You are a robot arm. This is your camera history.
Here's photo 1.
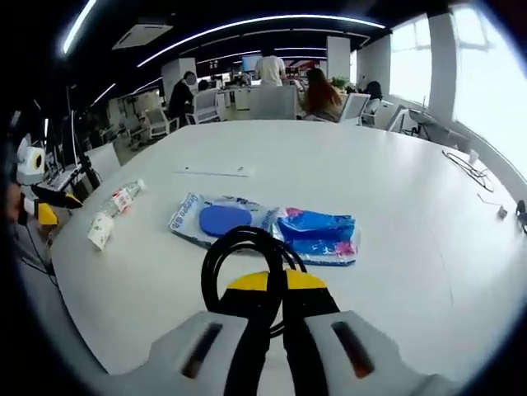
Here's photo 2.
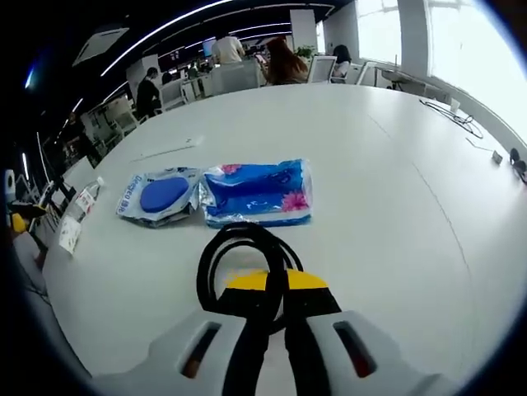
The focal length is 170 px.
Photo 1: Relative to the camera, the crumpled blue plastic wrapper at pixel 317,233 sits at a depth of 0.9 feet.
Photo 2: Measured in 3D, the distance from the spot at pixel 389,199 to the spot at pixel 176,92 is 10.6 feet.
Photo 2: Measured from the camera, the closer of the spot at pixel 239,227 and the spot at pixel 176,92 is the spot at pixel 239,227.
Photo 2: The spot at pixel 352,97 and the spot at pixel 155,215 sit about 2.4 feet from each other.
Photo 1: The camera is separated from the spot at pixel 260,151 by 1.9 feet.
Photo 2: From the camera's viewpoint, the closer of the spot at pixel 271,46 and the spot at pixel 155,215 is the spot at pixel 155,215.
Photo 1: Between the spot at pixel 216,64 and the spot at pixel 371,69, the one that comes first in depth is the spot at pixel 216,64.
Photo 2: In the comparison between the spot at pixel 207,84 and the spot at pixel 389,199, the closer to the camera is the spot at pixel 389,199.
